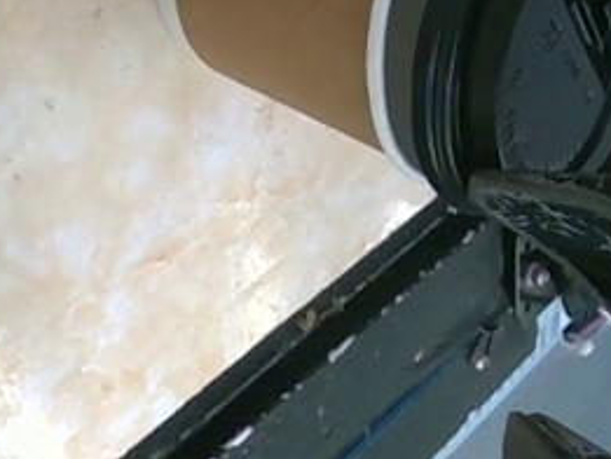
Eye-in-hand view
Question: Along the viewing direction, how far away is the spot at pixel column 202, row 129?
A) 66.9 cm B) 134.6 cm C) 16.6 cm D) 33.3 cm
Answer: D

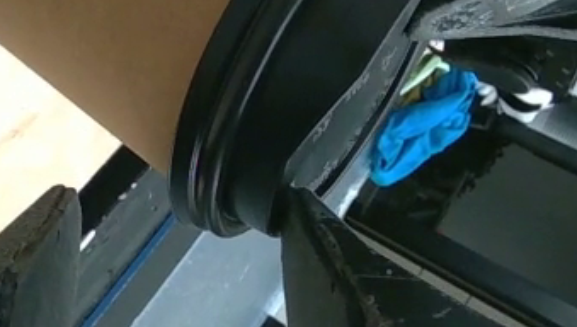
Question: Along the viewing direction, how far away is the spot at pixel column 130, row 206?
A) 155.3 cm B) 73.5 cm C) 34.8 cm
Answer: C

